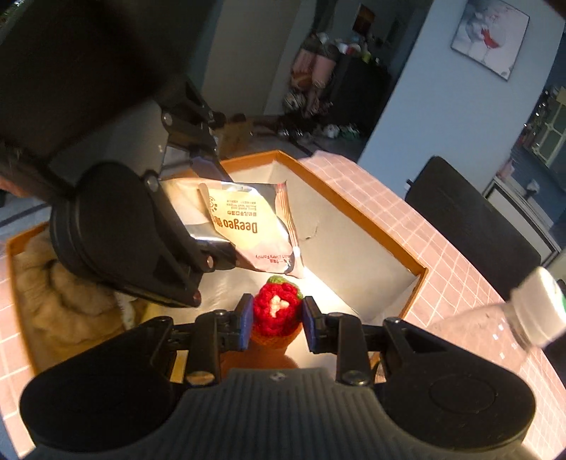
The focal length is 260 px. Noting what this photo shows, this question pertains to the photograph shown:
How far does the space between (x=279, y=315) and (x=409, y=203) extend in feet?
1.941

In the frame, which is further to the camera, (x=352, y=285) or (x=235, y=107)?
(x=235, y=107)

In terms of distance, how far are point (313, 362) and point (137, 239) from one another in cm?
21.9

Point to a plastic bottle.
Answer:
(523, 318)

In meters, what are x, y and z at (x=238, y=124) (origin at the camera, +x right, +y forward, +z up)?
(-0.312, 1.808, 0.836)

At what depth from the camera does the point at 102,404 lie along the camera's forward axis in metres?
0.039

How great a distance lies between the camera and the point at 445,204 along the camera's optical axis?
558 millimetres

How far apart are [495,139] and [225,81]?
211.0 centimetres

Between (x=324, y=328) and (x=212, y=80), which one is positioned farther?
(x=212, y=80)

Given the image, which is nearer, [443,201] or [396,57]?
[443,201]

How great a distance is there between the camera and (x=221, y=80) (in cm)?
191.6

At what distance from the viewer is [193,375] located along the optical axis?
0.189 ft

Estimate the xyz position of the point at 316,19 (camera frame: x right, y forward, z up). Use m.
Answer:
(0.347, 1.959, 2.181)

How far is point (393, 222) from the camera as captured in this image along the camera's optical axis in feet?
1.695

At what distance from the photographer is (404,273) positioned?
24.8 cm

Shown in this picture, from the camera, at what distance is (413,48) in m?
1.308

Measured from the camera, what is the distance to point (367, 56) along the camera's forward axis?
2.510 meters

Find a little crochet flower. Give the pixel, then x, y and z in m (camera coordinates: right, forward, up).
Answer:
[277, 313], at (-0.002, 0.128, -0.037)

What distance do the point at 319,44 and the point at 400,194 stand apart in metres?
1.846
